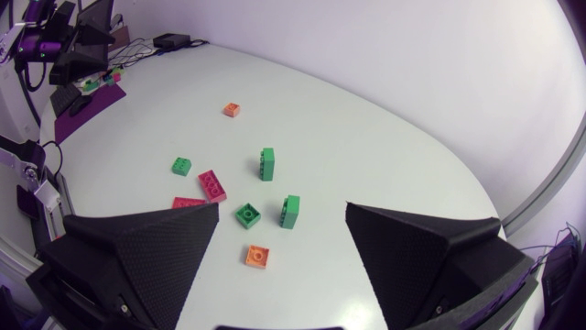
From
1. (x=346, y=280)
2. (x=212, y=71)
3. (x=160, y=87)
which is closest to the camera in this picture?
(x=346, y=280)

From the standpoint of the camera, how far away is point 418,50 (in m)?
0.494

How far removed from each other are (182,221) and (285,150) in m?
0.410

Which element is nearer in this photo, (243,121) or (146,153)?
(146,153)

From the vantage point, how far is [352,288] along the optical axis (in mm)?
282

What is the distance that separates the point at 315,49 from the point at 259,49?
0.892 feet

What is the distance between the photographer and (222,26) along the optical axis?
0.850 metres

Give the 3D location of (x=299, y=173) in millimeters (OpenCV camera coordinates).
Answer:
(30, 41, 437)

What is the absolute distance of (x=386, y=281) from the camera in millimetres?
65

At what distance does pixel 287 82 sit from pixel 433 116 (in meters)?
0.540

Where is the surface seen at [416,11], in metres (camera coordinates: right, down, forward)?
(0.389, -0.425, 0.418)

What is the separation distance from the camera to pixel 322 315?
247 mm

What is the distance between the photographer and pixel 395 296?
0.058m

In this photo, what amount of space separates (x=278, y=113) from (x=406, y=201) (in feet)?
1.325

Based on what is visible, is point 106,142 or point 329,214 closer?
point 329,214

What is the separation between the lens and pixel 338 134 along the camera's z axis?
543 millimetres

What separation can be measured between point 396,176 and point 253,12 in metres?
0.812

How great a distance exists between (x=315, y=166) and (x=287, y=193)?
0.098 m

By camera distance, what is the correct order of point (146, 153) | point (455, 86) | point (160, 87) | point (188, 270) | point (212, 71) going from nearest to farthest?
1. point (188, 270)
2. point (146, 153)
3. point (455, 86)
4. point (160, 87)
5. point (212, 71)

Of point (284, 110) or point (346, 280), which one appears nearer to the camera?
point (346, 280)

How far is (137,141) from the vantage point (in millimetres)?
441

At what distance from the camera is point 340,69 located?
699 mm

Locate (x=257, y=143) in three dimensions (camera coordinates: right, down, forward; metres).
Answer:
(-0.064, -0.025, 0.483)
